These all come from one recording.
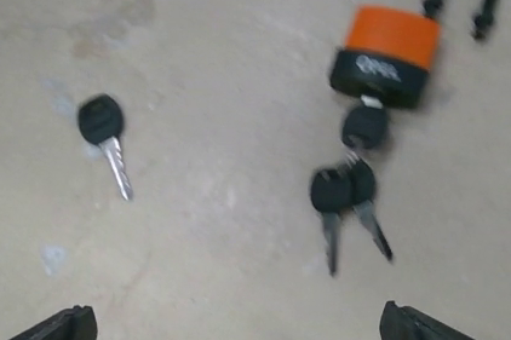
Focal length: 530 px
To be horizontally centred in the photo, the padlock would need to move left.
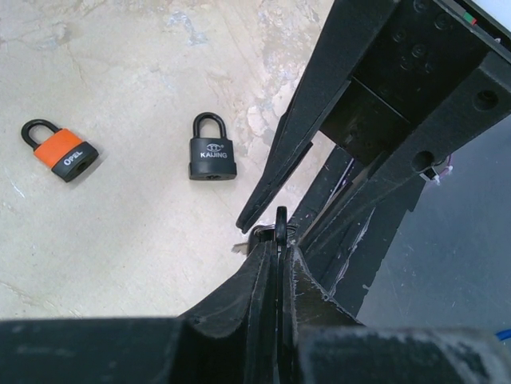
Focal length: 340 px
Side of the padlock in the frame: left.
